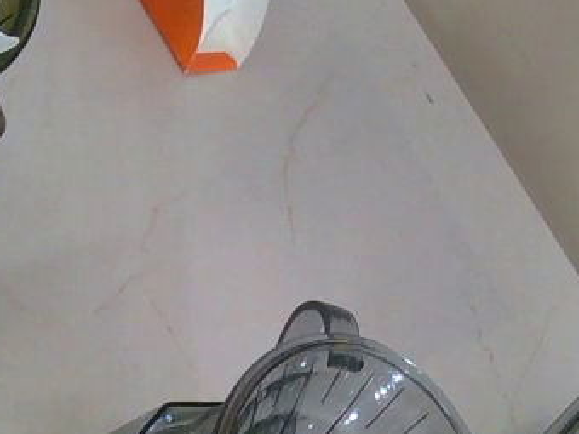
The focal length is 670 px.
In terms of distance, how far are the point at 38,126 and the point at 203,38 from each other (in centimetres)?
13.1

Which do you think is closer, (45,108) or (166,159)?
(45,108)

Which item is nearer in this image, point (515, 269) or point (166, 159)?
point (166, 159)

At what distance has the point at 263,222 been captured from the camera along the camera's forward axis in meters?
0.453

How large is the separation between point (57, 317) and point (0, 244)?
0.048 meters

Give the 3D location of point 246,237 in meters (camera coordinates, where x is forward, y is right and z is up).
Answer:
(0.437, -0.029, -0.014)

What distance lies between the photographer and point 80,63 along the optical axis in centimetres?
42.9

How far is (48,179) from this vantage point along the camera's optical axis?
372 millimetres

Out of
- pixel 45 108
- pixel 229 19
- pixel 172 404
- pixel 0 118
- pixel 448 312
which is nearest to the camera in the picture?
pixel 172 404

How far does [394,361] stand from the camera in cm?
21.2

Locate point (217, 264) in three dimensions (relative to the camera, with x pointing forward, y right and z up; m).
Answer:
(0.412, -0.045, -0.030)

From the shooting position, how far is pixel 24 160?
14.56 inches

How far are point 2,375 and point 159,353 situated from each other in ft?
0.277

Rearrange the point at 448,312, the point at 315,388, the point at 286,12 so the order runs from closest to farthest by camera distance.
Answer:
the point at 315,388 → the point at 448,312 → the point at 286,12

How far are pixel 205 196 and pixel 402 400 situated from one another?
248mm

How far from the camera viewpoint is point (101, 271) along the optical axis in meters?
0.364

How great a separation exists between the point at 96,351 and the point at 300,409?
0.161 meters

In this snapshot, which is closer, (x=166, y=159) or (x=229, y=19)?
(x=166, y=159)

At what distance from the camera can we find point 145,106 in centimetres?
44.3

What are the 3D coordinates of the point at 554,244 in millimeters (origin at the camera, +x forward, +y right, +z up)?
(663, 256, -27)

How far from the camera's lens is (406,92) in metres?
0.638

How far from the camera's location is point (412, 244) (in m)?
0.535

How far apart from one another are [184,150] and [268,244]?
0.270 ft
